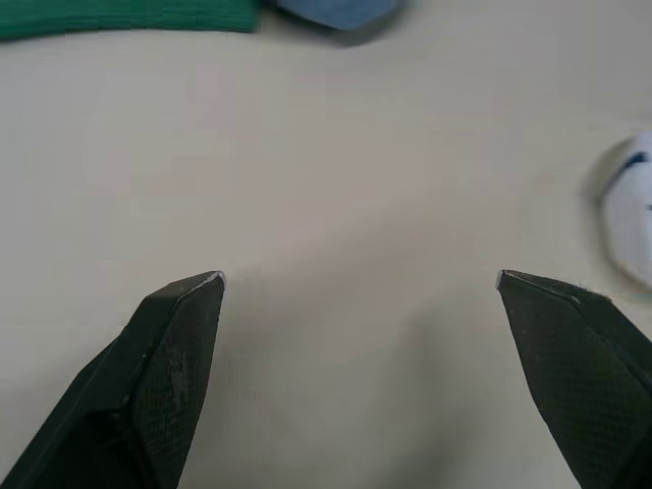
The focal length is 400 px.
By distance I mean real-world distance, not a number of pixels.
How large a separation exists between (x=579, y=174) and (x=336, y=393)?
0.542ft

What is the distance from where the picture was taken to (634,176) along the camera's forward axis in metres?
0.199

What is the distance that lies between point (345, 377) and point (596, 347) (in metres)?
0.071

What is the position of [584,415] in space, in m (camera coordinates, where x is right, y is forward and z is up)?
(0.044, 0.067, -0.029)

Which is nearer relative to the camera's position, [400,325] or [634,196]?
[400,325]

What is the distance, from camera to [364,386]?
4.70 inches

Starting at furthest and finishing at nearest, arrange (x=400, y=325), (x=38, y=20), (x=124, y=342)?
(x=38, y=20) → (x=400, y=325) → (x=124, y=342)

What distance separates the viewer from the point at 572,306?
0.072 metres

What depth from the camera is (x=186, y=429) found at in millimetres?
73

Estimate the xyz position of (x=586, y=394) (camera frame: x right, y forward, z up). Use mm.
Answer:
(44, 67, -25)

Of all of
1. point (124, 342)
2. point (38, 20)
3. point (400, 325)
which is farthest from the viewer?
point (38, 20)

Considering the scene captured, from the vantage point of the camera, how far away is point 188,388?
7.5 cm

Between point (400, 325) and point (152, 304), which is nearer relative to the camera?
point (152, 304)

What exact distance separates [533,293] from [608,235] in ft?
0.416

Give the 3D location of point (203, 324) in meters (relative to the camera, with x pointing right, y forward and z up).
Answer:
(-0.026, 0.084, -0.016)

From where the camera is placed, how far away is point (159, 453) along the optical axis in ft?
0.203

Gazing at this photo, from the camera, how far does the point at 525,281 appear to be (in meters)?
0.089

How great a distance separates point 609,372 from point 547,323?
0.017 meters

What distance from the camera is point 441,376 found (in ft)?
0.397

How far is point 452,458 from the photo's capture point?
103mm

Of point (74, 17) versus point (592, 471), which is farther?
point (74, 17)

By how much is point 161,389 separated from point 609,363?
70mm

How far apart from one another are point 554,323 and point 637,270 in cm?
13.1
